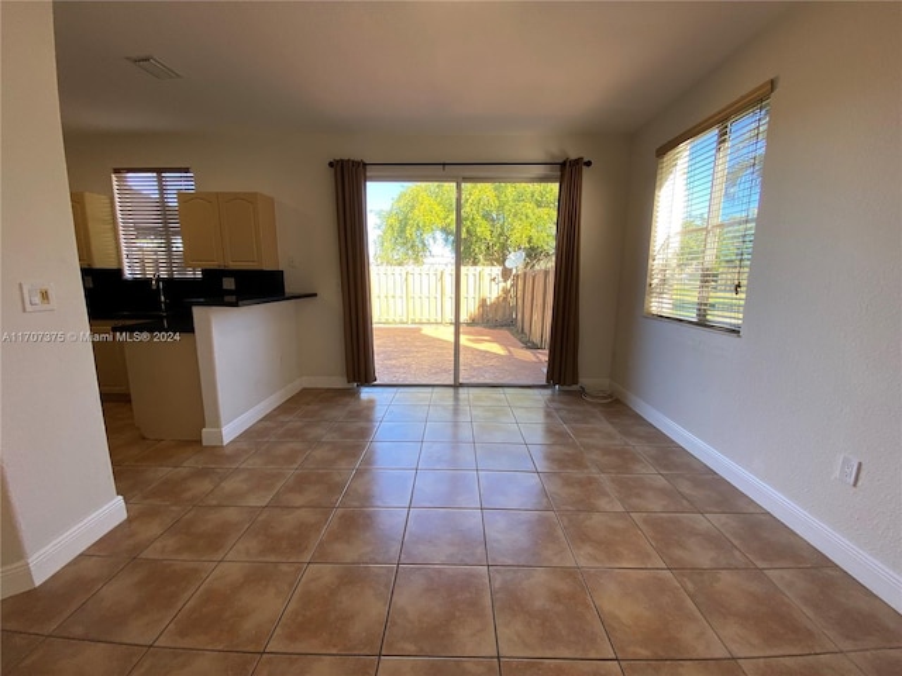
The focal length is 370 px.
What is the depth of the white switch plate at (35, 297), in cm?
140.0
